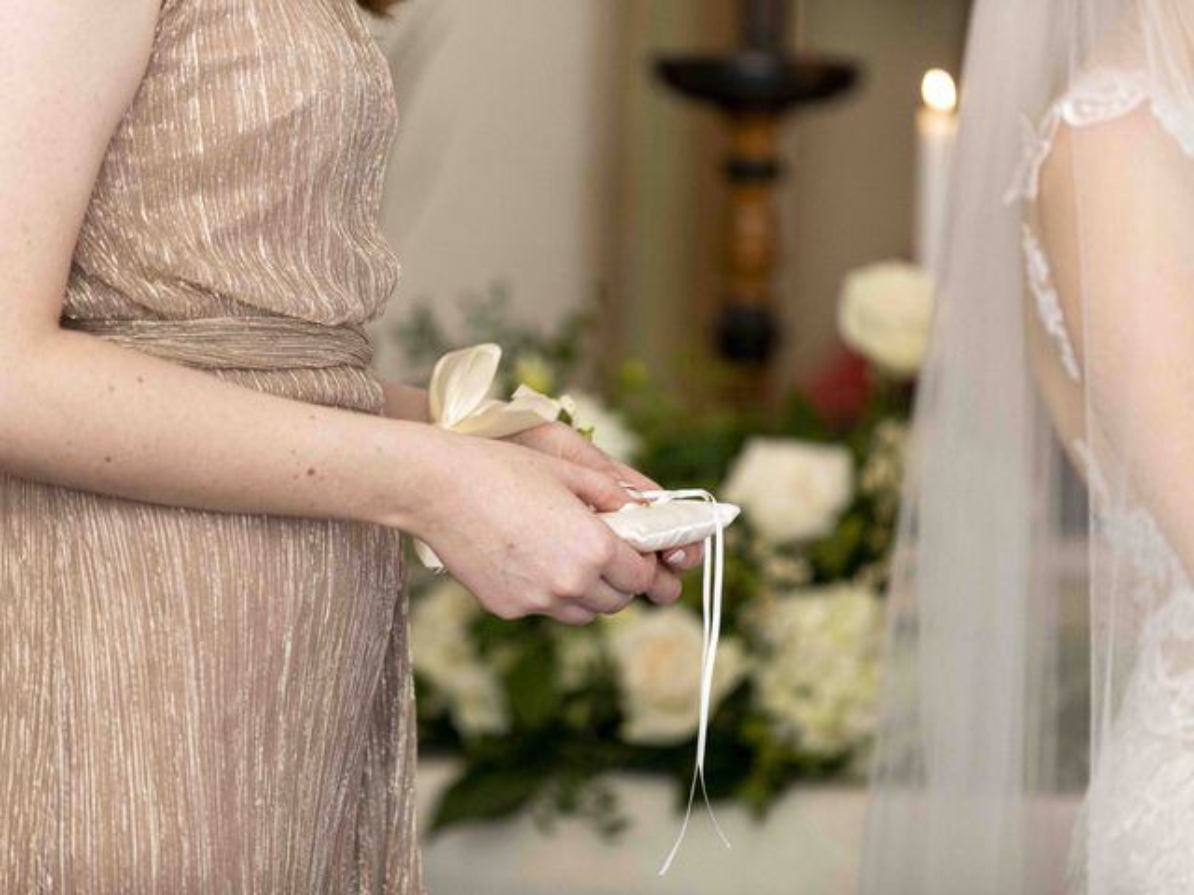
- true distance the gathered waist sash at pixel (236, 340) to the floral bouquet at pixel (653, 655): 0.8 m
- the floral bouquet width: 0.6 m
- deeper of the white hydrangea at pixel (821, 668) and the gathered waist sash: The white hydrangea
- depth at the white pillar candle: 2.3 m
